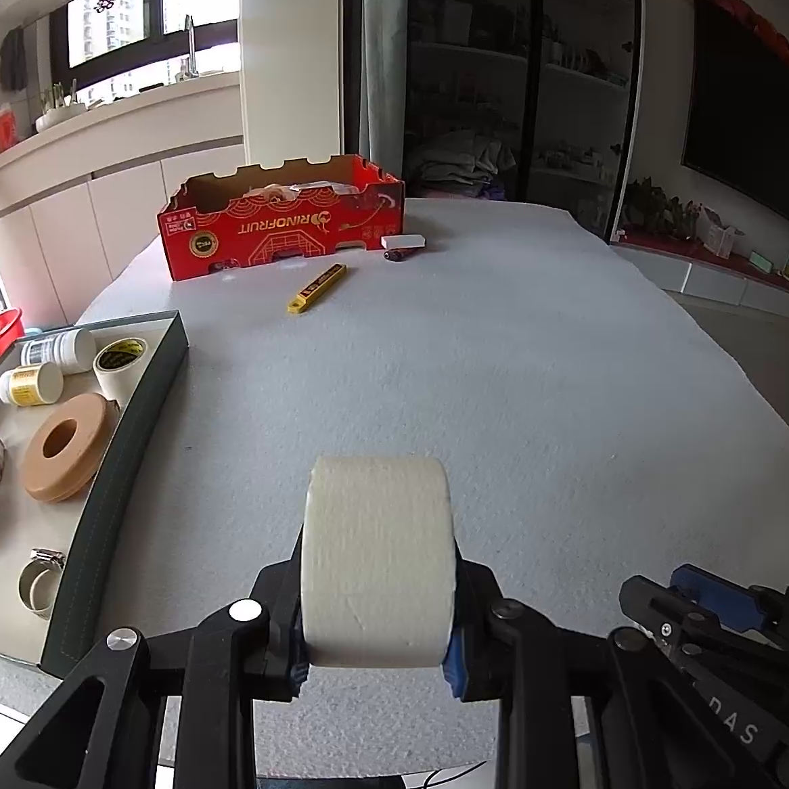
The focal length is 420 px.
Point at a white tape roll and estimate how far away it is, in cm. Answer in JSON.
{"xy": [378, 546], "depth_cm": 7.8}
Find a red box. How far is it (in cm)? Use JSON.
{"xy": [213, 229], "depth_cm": 41.0}
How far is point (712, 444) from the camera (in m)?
0.256
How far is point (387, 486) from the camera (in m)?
0.086
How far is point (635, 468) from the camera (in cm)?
24.1
